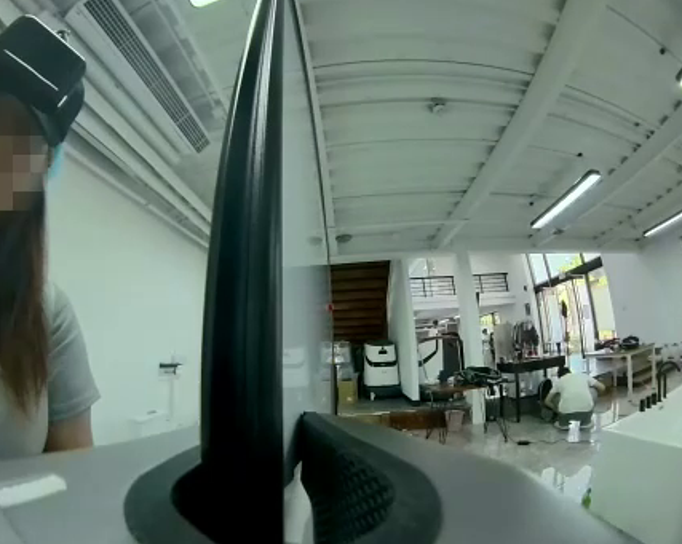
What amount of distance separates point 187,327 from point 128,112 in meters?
1.880

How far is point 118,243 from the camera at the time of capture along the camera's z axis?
1.353 meters

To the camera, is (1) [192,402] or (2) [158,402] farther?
(1) [192,402]

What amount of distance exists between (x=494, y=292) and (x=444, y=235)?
1690 mm

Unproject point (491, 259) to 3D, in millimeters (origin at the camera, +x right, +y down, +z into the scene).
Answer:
(2697, -271, 4134)

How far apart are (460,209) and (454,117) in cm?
123.9

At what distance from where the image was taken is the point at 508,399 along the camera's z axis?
284.6cm

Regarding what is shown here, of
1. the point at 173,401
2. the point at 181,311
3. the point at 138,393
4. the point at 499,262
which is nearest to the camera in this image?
the point at 138,393

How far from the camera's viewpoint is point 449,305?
3.818 meters

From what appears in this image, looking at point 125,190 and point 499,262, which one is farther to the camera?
point 499,262

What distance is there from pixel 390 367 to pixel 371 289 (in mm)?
1380

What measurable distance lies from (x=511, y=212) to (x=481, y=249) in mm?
699

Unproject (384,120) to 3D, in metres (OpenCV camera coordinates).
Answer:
(0.329, -1.068, 1.605)

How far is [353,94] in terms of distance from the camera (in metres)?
1.394

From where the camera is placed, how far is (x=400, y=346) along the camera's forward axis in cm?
366.2

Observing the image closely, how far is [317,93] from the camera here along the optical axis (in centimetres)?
135.2

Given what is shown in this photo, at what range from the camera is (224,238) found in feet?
0.220

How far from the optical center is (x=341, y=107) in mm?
1476

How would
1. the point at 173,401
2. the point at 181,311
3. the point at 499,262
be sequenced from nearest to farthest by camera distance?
the point at 173,401 < the point at 181,311 < the point at 499,262

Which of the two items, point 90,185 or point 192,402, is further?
point 192,402

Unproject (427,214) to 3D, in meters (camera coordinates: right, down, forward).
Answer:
(1.038, -0.693, 2.886)

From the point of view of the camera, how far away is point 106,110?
87.2 cm

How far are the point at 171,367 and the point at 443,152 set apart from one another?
298.3cm
